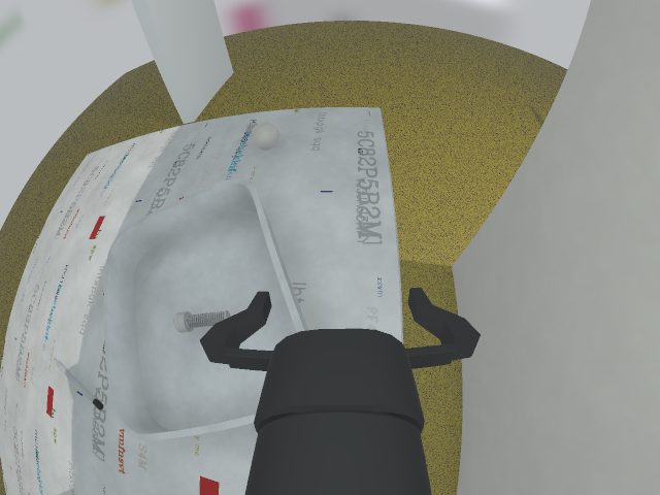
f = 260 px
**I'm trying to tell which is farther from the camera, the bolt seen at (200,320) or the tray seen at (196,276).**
The tray

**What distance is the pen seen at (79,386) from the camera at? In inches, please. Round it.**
Around 7in

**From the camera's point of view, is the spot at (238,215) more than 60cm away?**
Nope

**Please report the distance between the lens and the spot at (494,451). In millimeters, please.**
Around 394mm

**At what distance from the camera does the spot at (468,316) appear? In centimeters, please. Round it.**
Around 70cm

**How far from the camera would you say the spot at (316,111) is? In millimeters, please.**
Around 372mm

